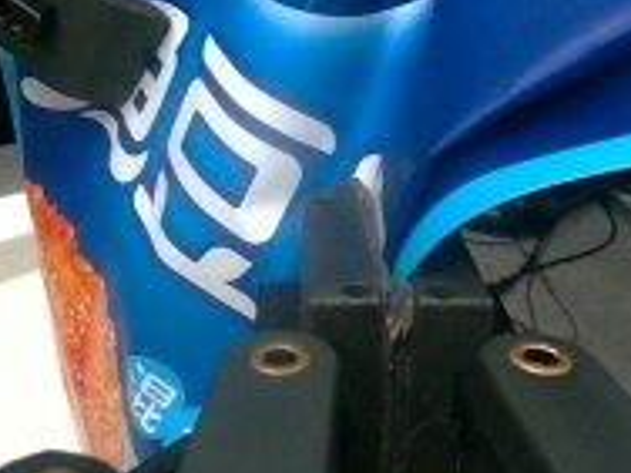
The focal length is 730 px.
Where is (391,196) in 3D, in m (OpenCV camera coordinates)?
(0.011, -0.006, 0.110)

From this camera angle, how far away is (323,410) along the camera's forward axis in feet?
0.216

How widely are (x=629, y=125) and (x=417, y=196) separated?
26mm

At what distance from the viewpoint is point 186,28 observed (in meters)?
0.126

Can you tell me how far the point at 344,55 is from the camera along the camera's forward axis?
116mm

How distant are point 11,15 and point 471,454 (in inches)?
3.84

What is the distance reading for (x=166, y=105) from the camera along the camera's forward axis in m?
0.137

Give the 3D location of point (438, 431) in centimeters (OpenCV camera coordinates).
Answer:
(1.4, 2.2, 8.5)

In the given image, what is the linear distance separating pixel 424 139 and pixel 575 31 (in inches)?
0.93

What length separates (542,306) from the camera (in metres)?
1.580

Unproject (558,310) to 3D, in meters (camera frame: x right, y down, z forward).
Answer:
(0.517, 0.156, 1.576)

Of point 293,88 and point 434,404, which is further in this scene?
point 293,88

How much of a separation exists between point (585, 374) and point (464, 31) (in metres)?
0.045

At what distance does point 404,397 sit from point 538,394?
20 millimetres

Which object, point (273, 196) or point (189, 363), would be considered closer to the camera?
point (273, 196)

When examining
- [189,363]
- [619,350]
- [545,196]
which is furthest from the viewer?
[545,196]

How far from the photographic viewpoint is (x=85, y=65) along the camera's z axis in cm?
12.3

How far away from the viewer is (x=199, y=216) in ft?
0.473

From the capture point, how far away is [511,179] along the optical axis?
0.271 ft

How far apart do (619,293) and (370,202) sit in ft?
5.557

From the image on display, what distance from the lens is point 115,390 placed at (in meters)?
0.179

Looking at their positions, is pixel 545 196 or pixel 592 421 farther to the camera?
pixel 545 196

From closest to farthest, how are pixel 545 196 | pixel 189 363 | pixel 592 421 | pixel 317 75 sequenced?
pixel 592 421, pixel 317 75, pixel 189 363, pixel 545 196
